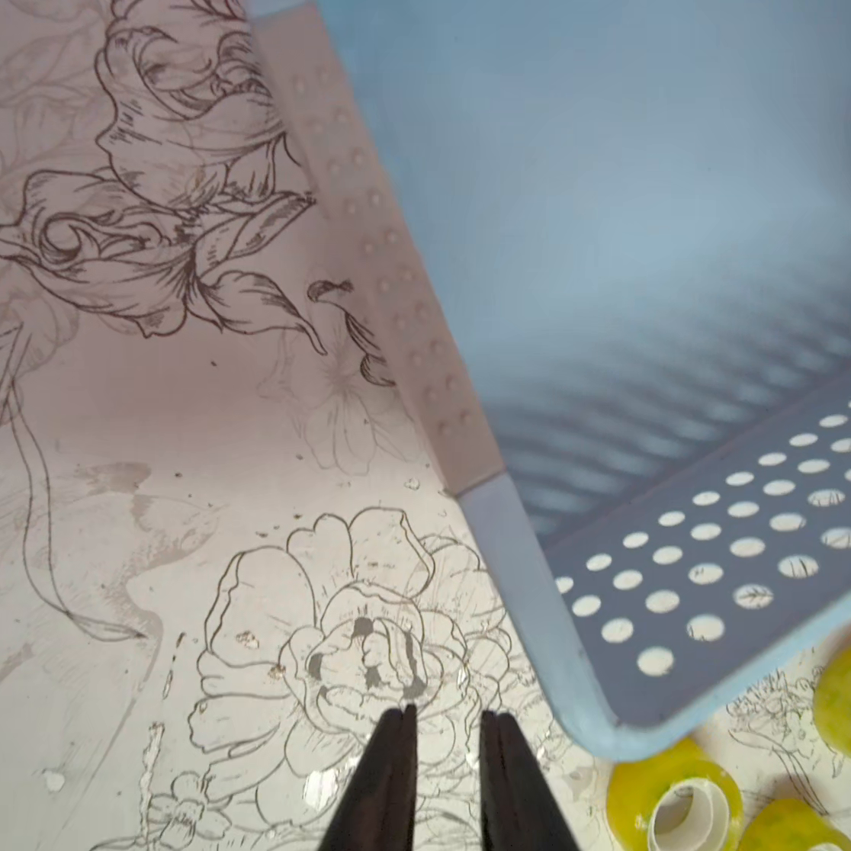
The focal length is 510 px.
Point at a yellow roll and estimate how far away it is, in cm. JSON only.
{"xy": [676, 843], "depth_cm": 20.2}
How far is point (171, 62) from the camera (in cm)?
15.1
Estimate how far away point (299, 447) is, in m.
0.166
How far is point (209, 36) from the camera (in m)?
0.153
